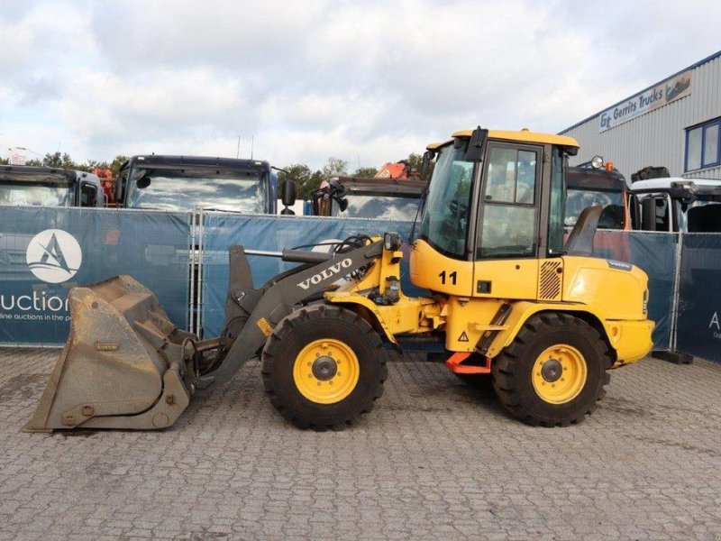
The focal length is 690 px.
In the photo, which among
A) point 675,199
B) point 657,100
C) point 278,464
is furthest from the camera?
point 657,100

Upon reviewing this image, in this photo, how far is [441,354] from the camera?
6.73 metres

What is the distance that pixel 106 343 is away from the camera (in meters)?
5.46

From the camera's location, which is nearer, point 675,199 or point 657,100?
point 675,199

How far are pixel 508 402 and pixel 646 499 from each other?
1.69 m

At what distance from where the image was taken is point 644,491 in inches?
187

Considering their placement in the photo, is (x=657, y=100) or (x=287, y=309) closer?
(x=287, y=309)

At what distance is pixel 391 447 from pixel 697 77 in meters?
20.2

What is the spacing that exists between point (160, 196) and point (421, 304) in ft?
17.4

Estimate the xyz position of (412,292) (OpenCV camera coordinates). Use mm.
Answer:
(671, 286, 8969)

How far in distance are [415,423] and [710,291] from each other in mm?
5373

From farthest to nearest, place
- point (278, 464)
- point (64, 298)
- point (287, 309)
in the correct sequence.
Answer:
point (64, 298)
point (287, 309)
point (278, 464)

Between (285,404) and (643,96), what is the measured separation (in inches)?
920

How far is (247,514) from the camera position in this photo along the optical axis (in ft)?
13.7

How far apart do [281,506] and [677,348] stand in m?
7.61

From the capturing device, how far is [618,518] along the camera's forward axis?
14.1 feet

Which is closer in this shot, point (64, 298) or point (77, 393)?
point (77, 393)

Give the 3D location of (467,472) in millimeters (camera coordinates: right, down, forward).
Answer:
(777, 1465, 5035)

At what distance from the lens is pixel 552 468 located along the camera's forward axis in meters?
5.18

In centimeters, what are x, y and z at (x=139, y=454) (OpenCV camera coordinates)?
(-165, 137, 515)

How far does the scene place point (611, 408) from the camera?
23.1ft

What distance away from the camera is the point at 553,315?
618cm

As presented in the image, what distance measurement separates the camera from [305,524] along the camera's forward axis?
4.09 metres
